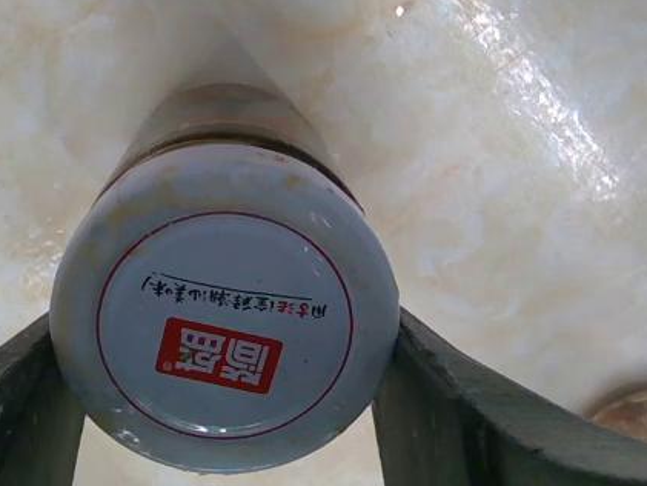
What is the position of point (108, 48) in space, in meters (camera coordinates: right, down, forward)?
(-0.065, -0.058, 0.192)

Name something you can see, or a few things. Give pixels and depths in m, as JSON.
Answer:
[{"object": "white-lid jar", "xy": [226, 331], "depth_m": 0.113}]

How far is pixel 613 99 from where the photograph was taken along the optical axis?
19.6 centimetres

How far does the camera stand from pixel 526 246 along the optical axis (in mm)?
214

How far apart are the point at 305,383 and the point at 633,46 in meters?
0.14

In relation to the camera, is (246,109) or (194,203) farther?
(246,109)

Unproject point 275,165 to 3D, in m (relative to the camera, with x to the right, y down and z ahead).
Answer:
(-0.008, -0.013, 0.108)

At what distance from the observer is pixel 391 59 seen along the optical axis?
7.58 inches

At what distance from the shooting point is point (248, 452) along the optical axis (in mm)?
122

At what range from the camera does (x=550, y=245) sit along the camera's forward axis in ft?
0.70

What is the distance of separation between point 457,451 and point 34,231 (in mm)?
171

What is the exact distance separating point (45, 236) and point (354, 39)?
0.12 metres

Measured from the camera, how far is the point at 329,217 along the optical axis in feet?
0.36

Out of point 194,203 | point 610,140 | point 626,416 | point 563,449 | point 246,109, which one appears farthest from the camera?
point 626,416

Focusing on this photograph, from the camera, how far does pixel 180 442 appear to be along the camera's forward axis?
119 mm

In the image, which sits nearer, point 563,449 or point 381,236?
point 563,449

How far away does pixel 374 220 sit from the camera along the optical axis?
21.1 cm

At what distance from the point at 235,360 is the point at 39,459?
0.115 ft
